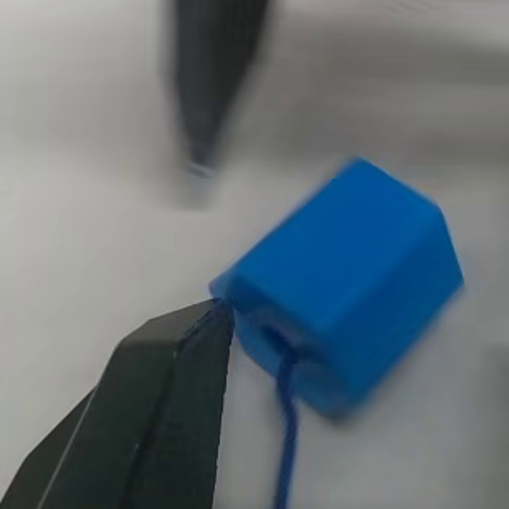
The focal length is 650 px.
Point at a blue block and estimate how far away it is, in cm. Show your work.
Pixel: (356, 273)
Endpoints: (261, 364), (439, 210)
Span in pixels = sqrt((439 - 261)**2 + (364 - 210)**2) = 235 px
Real span ~ 3.7 cm
Distance = focal length * real span / span in pixels = 650 * 3.7 / 235 = 10.2 cm
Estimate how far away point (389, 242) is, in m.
0.10
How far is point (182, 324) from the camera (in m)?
0.08
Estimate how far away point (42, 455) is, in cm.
6.5
